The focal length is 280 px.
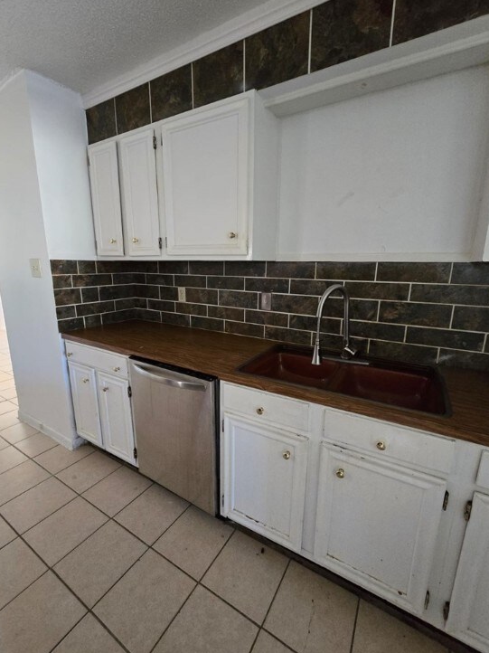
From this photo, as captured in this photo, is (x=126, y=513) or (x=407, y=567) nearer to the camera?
(x=407, y=567)

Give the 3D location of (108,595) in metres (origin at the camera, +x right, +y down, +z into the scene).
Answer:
(-0.57, 1.13, 1.18)

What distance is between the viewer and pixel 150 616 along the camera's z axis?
3.66 ft

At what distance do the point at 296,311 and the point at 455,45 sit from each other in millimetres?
1202

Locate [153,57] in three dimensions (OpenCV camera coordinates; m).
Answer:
(-0.50, -1.46, 1.50)

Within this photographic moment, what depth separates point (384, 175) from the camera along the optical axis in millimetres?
1352

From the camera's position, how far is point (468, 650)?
104cm

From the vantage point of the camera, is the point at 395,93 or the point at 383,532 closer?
the point at 383,532

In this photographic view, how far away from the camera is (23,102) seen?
1.63 m

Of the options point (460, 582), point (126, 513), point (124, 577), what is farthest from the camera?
point (126, 513)

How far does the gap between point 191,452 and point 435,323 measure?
1.34 meters

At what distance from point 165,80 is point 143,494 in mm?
2378

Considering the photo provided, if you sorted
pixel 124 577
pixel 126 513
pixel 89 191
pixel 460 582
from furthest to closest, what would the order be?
1. pixel 89 191
2. pixel 126 513
3. pixel 124 577
4. pixel 460 582

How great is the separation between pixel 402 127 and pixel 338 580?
2.03 m

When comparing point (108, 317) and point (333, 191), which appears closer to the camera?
point (333, 191)

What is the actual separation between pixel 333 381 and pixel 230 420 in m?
0.52

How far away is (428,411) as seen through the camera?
3.44 ft

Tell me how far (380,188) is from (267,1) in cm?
91

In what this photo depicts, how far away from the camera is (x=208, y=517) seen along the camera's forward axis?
5.09 ft

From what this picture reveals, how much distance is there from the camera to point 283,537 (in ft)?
4.20

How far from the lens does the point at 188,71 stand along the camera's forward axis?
1443 millimetres

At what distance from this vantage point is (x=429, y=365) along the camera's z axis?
4.38 feet

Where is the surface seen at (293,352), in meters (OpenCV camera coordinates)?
(0.27, 0.15, 1.60)
